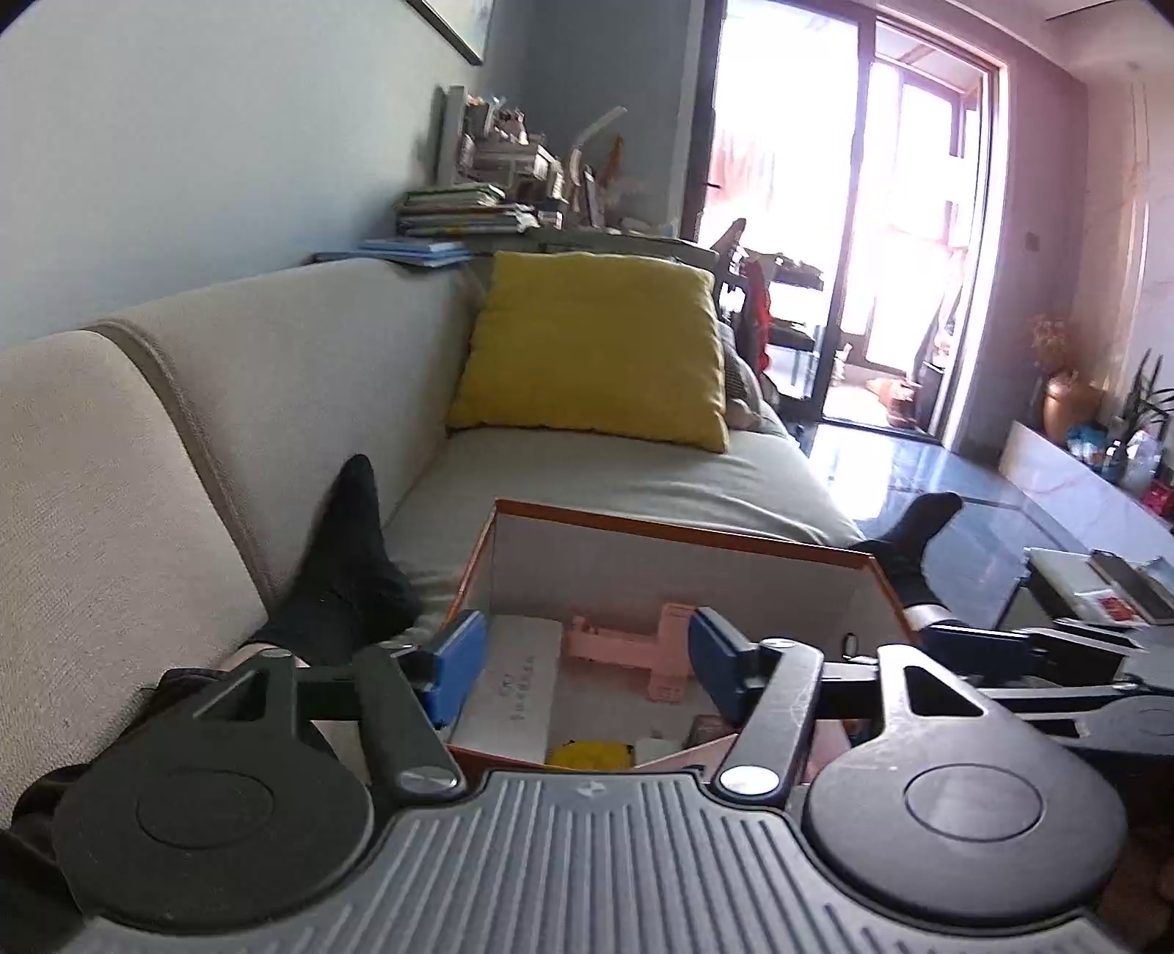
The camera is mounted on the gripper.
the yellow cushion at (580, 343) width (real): 430 mm.
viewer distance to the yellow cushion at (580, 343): 898 mm.
